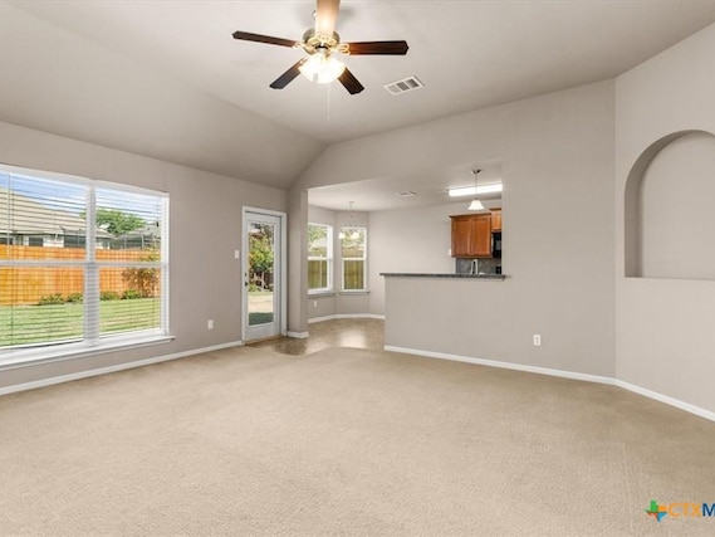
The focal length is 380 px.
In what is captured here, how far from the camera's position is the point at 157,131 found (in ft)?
14.5

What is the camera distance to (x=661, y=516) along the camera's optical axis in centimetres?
187

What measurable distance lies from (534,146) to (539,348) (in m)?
2.28

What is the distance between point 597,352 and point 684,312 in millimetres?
929

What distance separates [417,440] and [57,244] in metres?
4.13

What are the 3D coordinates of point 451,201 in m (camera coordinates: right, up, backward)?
(1.97, 1.40, -8.09)

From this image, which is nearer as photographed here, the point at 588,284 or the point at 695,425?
the point at 695,425

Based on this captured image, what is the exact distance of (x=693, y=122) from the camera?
10.5 ft

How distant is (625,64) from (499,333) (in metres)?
2.97

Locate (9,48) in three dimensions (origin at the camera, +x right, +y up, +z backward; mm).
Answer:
(-2771, 1749, -3002)

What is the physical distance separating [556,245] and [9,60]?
5.36m

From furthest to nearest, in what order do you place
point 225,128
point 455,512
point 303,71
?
point 225,128, point 303,71, point 455,512

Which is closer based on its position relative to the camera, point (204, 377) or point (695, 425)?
point (695, 425)

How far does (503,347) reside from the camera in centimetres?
459

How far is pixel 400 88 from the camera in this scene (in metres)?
4.10

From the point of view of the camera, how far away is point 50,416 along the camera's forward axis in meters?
3.02

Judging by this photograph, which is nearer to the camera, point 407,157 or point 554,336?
point 554,336

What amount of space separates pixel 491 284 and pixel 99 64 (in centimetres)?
462

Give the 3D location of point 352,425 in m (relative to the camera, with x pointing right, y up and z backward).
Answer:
(-0.04, -1.18, -2.88)

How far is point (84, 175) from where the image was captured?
4.19 metres

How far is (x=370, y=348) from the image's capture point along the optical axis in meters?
5.66

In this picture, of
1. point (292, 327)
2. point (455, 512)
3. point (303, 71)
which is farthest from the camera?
point (292, 327)

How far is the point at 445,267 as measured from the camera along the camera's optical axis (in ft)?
27.5
